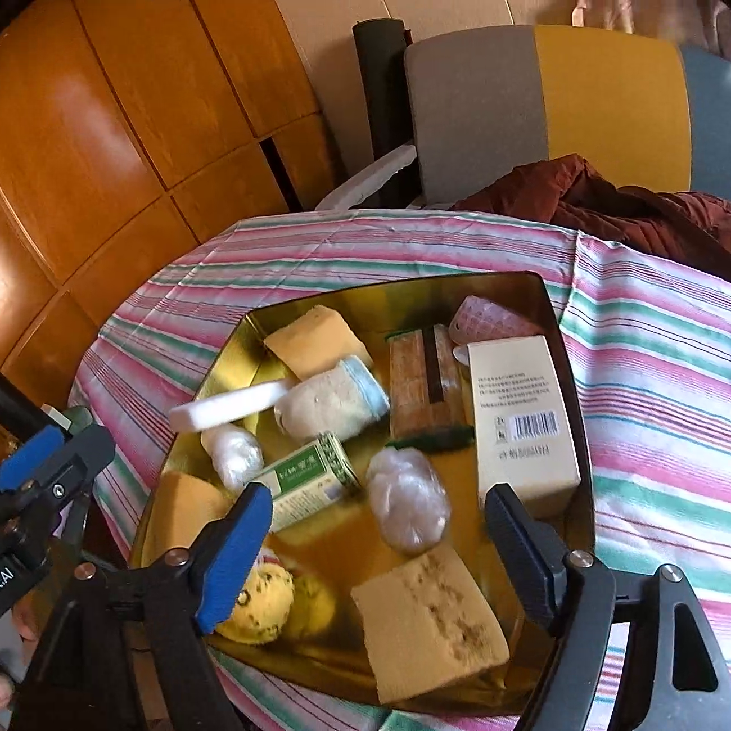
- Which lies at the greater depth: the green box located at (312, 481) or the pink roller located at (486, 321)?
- The pink roller.
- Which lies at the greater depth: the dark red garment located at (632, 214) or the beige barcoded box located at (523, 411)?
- The dark red garment.
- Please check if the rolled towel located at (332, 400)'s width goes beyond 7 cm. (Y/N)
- N.
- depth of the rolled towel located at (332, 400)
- Approx. 22.5 cm.
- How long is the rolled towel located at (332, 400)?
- Approx. 7.1 cm.
